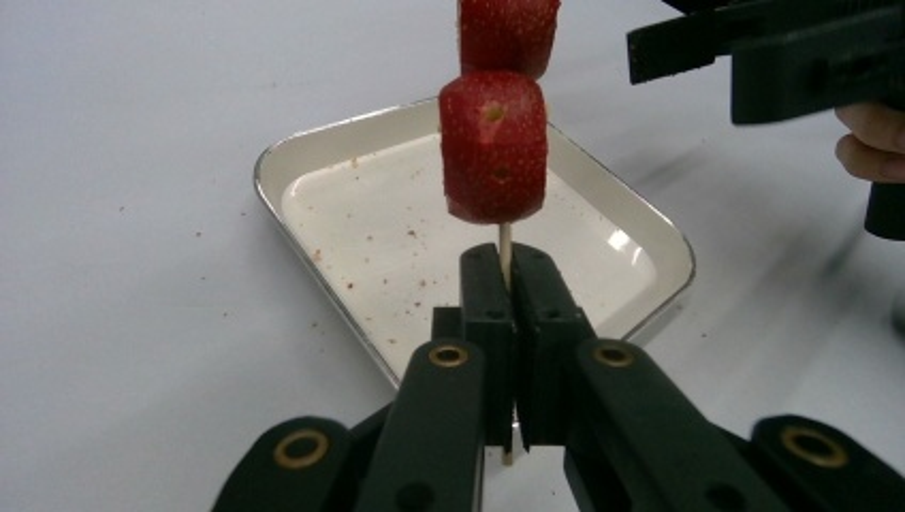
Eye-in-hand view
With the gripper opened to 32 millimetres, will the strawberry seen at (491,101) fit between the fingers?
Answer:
Yes.
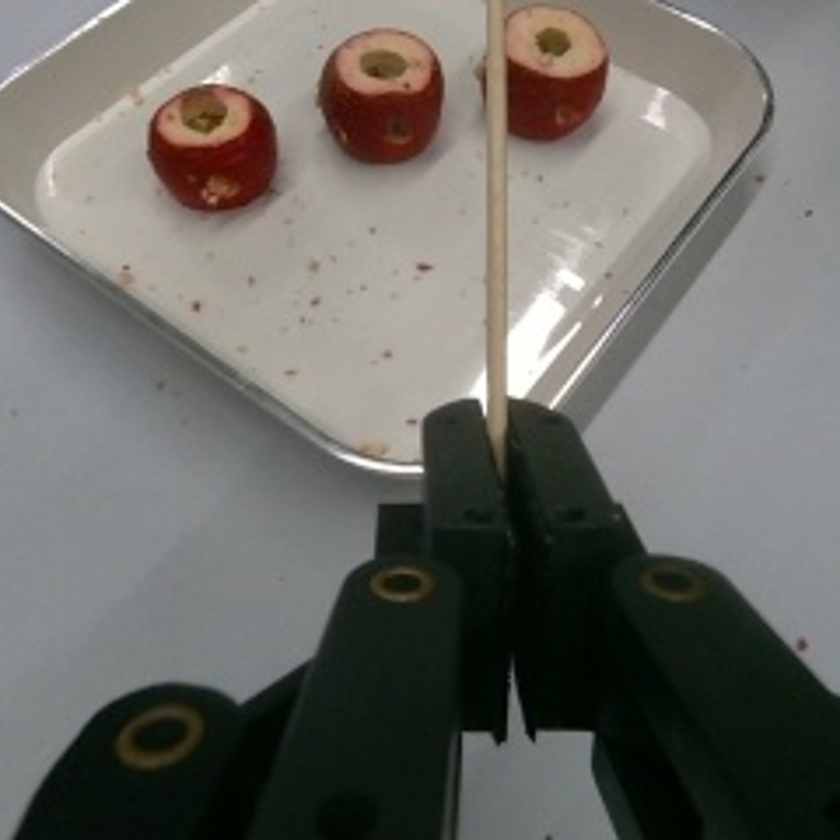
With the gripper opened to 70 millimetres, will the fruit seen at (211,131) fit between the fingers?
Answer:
Yes.
